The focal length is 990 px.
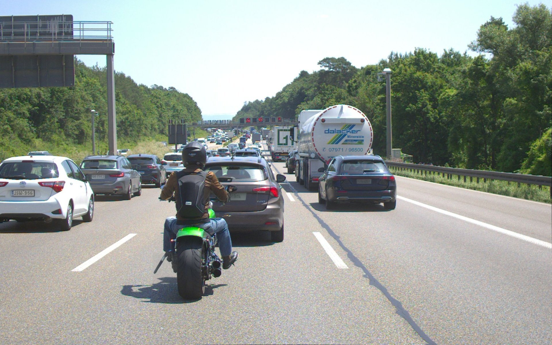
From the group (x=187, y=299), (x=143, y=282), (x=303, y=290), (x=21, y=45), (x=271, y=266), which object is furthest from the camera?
(x=21, y=45)

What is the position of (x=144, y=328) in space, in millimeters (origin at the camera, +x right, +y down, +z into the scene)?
(-1153, 1405, 8741)

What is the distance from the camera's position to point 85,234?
1885 cm

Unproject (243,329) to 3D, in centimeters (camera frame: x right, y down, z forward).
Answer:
(-27, 140, 865)

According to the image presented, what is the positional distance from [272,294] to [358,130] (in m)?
27.0

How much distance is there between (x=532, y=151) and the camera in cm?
6847

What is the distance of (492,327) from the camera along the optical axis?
8808 mm

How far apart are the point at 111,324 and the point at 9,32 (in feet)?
161

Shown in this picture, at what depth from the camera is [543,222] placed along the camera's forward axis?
21823 millimetres

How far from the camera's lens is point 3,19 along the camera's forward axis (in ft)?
182

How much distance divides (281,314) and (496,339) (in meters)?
2.18

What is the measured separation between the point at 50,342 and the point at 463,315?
3.96 meters

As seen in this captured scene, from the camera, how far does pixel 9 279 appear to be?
1204 cm

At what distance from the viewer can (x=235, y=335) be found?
336 inches

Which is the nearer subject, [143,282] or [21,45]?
[143,282]

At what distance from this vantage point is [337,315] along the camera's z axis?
31.1ft

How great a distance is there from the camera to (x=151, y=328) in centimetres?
879

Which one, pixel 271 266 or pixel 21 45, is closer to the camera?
pixel 271 266

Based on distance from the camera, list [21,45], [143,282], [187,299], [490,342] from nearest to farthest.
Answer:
[490,342] → [187,299] → [143,282] → [21,45]

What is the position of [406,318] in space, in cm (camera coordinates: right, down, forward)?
(125, 141, 931)

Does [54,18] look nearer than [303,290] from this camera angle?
No

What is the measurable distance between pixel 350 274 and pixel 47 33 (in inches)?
1792

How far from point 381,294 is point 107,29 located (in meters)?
46.3
